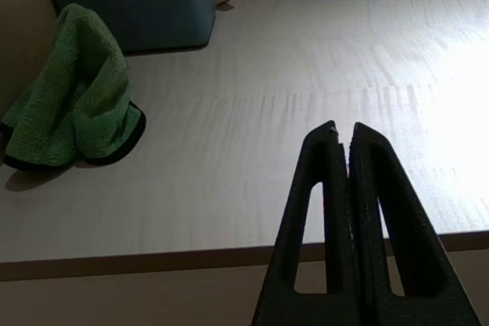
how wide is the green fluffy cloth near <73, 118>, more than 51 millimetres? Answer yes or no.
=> Yes
